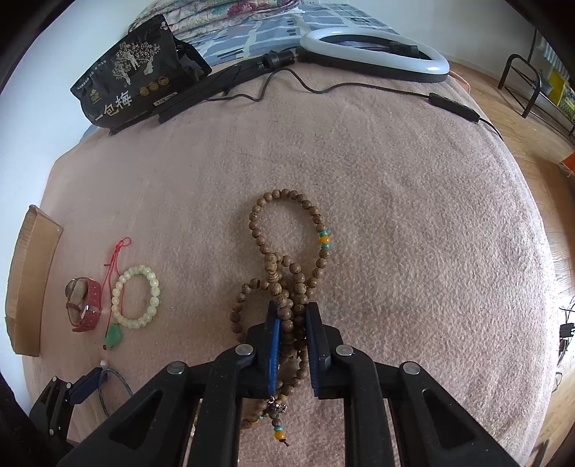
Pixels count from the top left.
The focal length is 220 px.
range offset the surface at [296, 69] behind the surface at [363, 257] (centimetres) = 10
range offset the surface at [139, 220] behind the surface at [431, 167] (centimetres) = 3
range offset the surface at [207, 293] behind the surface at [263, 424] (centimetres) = 3
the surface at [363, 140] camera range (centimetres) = 17
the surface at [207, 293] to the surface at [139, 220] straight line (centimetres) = 12
